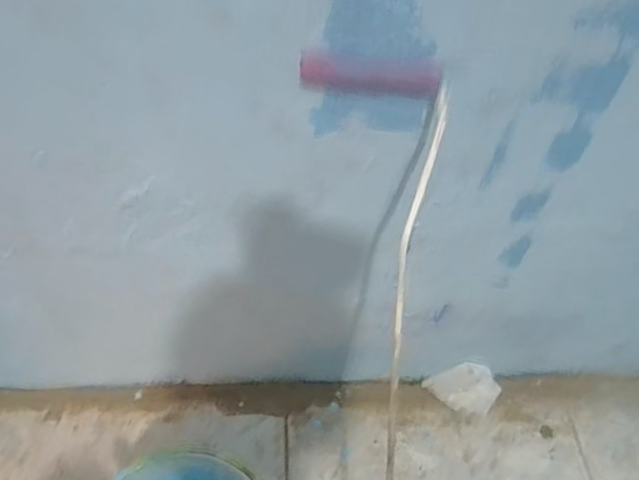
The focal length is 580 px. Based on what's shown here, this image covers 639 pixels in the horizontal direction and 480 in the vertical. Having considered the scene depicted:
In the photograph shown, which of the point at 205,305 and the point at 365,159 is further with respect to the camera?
the point at 205,305

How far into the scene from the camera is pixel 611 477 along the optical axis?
29.79 inches

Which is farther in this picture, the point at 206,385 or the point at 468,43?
the point at 206,385

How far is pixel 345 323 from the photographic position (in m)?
0.691

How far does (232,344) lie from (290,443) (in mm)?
154

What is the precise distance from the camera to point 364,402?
2.615 ft

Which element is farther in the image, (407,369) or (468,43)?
(407,369)

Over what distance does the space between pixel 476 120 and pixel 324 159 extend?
13.1cm

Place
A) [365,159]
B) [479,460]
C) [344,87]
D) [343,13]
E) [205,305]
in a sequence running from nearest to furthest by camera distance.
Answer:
[343,13] → [344,87] → [365,159] → [205,305] → [479,460]

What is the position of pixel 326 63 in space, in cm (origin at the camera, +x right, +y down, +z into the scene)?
(0.5, -13.2, 43.0)

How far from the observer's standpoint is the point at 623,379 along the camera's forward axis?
0.848 metres

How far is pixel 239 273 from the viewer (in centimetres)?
62.7

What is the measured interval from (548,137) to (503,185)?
6.0 centimetres

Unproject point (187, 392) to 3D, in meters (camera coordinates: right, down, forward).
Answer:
(-0.181, 0.208, 0.787)

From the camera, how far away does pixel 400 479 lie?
2.407ft

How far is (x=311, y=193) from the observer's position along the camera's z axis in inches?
20.98

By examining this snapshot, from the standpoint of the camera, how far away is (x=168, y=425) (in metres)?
0.752

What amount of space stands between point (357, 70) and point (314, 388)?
0.505 meters

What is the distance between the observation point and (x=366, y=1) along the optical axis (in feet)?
1.305

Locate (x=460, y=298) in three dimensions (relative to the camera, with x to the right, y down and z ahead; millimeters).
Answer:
(165, 69, 674)

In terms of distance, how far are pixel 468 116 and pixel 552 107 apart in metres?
0.071

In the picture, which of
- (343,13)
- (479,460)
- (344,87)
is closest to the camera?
(343,13)

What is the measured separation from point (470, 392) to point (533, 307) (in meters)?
0.176
